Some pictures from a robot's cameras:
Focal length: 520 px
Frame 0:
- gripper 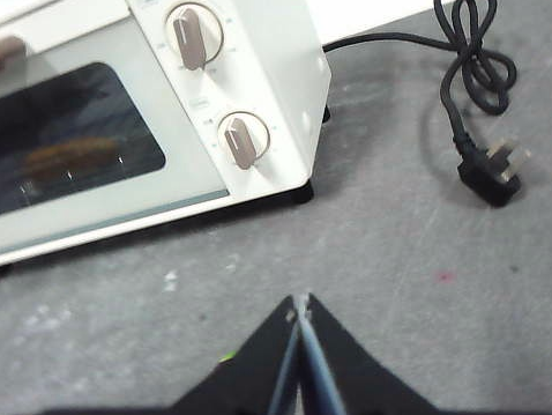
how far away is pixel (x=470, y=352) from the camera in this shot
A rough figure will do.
25 centimetres
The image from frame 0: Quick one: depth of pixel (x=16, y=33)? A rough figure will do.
34 centimetres
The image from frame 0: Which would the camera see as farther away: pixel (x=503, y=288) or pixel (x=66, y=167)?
Pixel (x=66, y=167)
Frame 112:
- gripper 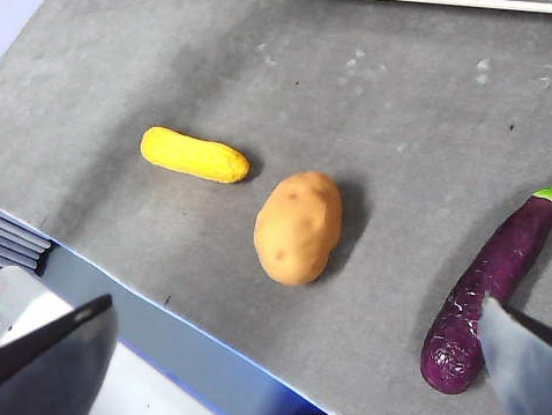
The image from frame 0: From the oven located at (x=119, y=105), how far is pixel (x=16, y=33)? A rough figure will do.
7 centimetres
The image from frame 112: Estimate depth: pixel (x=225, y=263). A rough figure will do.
47 centimetres
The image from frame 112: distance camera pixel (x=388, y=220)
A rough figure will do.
41 centimetres
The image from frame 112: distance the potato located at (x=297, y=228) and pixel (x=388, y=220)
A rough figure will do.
8 centimetres
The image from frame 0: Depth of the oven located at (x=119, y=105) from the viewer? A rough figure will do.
37 centimetres
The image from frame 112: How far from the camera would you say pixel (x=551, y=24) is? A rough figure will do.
42 centimetres
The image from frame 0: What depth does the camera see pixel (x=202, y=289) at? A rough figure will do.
37 centimetres
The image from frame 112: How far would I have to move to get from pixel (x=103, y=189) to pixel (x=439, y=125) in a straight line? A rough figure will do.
37 centimetres
